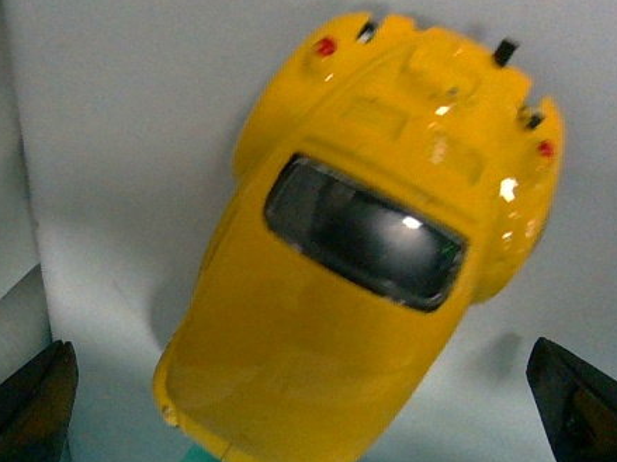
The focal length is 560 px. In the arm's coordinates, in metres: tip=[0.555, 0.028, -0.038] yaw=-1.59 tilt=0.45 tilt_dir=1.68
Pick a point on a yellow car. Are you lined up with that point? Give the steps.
Yellow car: at (356, 277)
Going straight down, the gripper lands at: (291, 345)
Offset right in the picture ≈ 0.011 m
Offset up in the picture ≈ 0.028 m
Picture right, in the arm's axes = (cos(yaw), sin(yaw)) = (cos(-1.59), sin(-1.59)) = (-0.019, -1.000)
Picture up, in the arm's axes = (-sin(yaw), cos(yaw)) = (1.000, -0.019)
Move = offset right × picture right + offset up × picture up = 0.011 × (-0.019, -1.000) + 0.028 × (1.000, -0.019) = (0.028, -0.012) m
Target = tip + move = (0.555, 0.028) + (0.028, -0.012) = (0.583, 0.016) m
Distance to move = √(0.028² + (-0.012)²) = 0.030 m
Lined up (within 0.02 m)? 0.030 ≥ 0.02, so no
